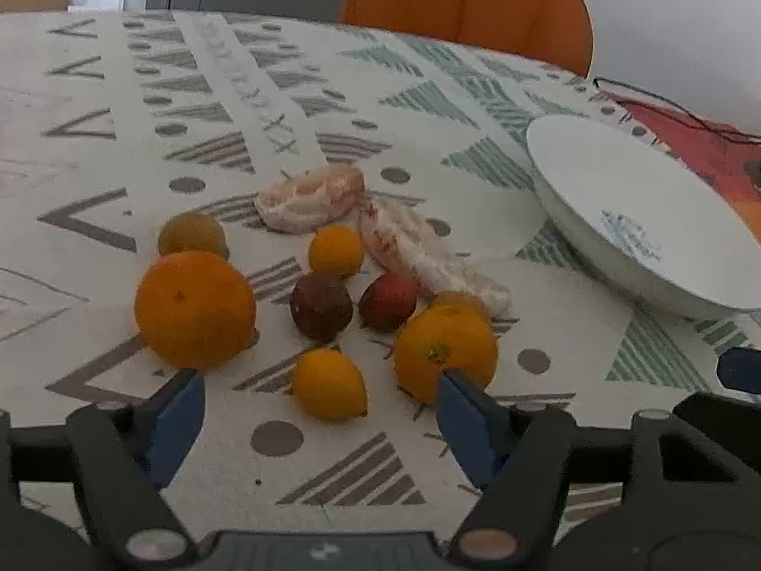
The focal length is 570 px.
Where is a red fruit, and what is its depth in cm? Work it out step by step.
Pixel: (388, 301)
Edges: (374, 331), (401, 276)
Span in the image = √((401 − 374)² + (331 − 276)²) = 61 px
Physical span ≈ 2.5 cm
Depth = focal length × physical span ÷ span in the image = 570 × 2.5 ÷ 61 = 23.4 cm
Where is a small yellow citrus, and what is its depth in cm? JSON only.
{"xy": [329, 384], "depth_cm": 18.9}
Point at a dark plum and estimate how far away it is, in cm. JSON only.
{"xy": [321, 305], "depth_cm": 21.5}
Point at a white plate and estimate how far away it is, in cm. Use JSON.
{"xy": [645, 212], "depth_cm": 37.4}
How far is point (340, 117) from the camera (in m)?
0.360
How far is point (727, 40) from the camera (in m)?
0.806
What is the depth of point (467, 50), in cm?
58.2
